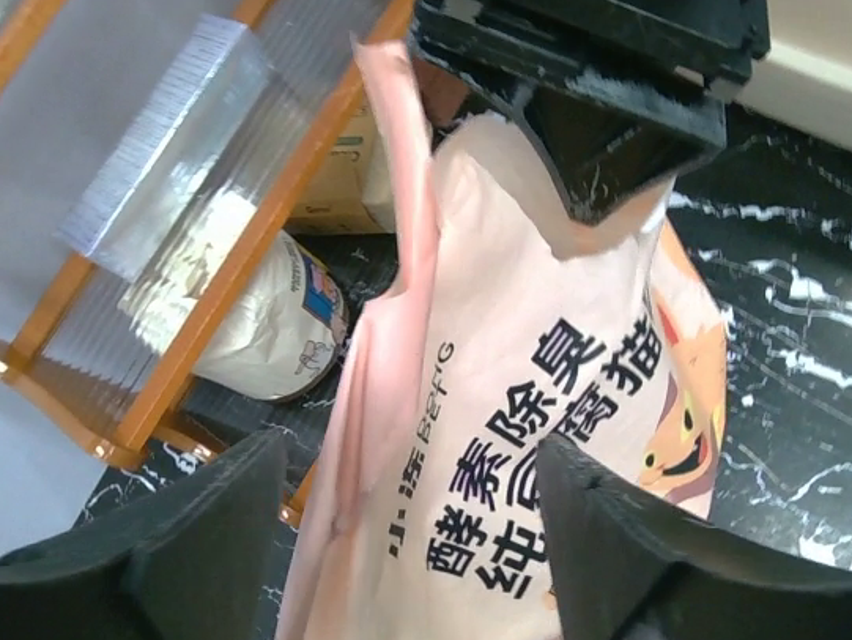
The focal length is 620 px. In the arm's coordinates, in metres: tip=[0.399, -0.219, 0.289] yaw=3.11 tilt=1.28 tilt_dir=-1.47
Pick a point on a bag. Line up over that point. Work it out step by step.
Bag: at (526, 323)
Where the gripper would land: (409, 451)
Gap right in the image ≈ 0.019 m
Gap up in the image ≈ 0.057 m
Image right, in the arm's axes = (cos(yaw), sin(yaw)) = (cos(3.11), sin(3.11)) = (-1.000, 0.032)
Image up, in the arm's axes = (-sin(yaw), cos(yaw)) = (-0.032, -1.000)
Move = gap right * image right + gap up * image up = 0.019 * (-1.000, 0.032) + 0.057 * (-0.032, -1.000) = (-0.021, -0.056) m
Goal = tip + move = (0.399, -0.219) + (-0.021, -0.056) = (0.378, -0.275) m
Distance to move = sqrt((-0.021)^2 + (-0.056)^2) = 0.060 m
Already lined up (within 0.02 m)? 0.060 >= 0.02, so no
